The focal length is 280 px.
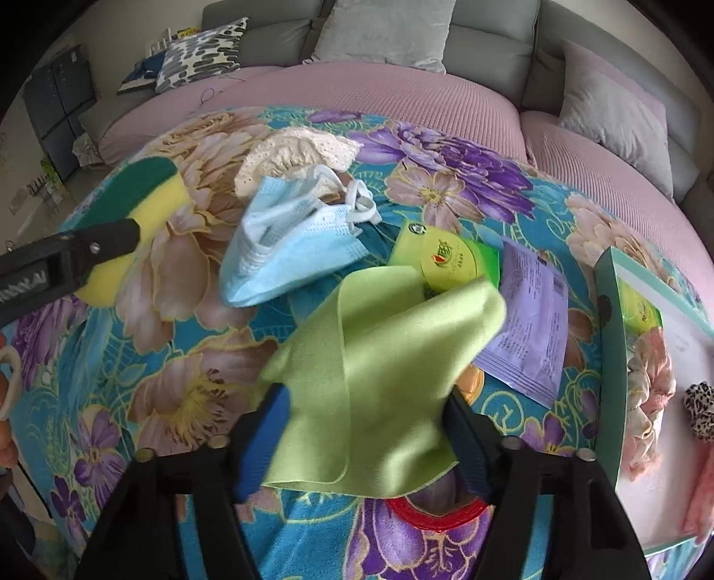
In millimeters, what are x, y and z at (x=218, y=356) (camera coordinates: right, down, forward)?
(-82, 24, 140)

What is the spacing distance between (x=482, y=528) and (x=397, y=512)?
51 mm

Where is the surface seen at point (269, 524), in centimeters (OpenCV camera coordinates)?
(-4.4, 10.1, 9.8)

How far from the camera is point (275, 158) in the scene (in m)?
0.181

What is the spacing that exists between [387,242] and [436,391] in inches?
4.28

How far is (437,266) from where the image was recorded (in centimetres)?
14.2

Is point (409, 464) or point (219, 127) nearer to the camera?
point (409, 464)

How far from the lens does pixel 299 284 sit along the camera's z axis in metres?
0.144

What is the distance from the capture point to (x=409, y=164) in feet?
0.748

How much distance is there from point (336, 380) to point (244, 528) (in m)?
0.093

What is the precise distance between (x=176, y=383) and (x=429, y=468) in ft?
0.471

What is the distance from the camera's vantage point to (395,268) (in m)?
0.134

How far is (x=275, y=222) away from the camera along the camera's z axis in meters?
0.124

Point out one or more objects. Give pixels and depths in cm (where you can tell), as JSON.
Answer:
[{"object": "lime-green cloth", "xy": [379, 379], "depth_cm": 11.0}, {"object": "pink scrunchie", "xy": [647, 393]}, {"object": "green tissue pack", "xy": [451, 259], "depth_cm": 14.5}, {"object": "crumpled pale blue face mask", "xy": [295, 250], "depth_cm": 13.4}, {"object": "leopard-print scrunchie", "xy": [701, 411]}, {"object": "pink-striped towel", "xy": [701, 495]}]

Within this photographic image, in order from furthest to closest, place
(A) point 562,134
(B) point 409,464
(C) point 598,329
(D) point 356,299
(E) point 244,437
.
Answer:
(A) point 562,134 > (C) point 598,329 > (D) point 356,299 > (B) point 409,464 > (E) point 244,437

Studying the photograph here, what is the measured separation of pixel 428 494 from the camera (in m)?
0.110

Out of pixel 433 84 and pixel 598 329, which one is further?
pixel 433 84

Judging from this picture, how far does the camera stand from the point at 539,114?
49.2 cm
